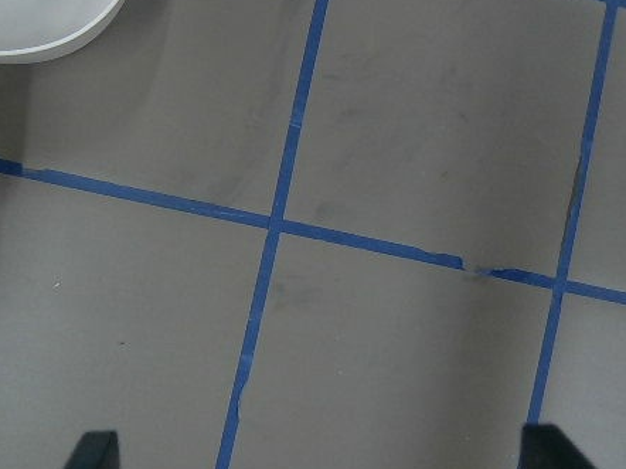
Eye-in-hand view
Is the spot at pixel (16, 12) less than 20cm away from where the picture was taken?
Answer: No.
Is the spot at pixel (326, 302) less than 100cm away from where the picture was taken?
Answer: Yes.
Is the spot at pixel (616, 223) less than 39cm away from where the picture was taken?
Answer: No.
